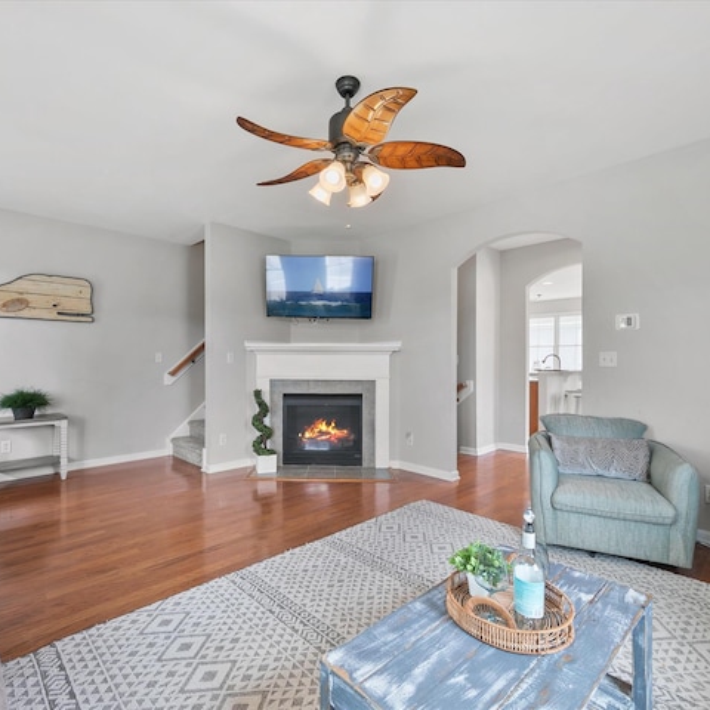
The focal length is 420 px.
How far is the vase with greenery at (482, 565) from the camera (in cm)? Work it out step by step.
Edges: (451, 566), (509, 567)
True size ≈ 18.8 cm
Size in the image = √((509 − 451)² + (567 − 566)²) = 58 px
Depth = focal length × true size / size in the image = 420 × 18.8 / 58 = 136.1 cm
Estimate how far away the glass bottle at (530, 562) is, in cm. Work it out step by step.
Edges: (528, 508), (528, 629)
True size ≈ 36.2 cm
Size in the image = 629 − 508 = 121 px
Depth = focal length × true size / size in the image = 420 × 36.2 / 121 = 125.7 cm
